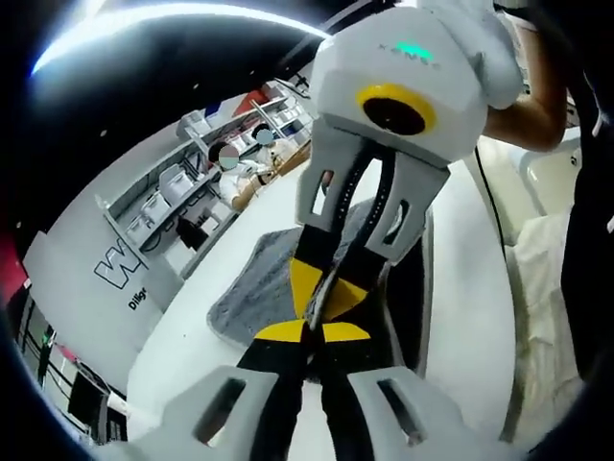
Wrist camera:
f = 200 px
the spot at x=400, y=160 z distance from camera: 0.099 meters
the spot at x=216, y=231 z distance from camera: 2.213 meters
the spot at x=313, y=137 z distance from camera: 0.109 meters
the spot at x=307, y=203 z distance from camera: 0.119 meters
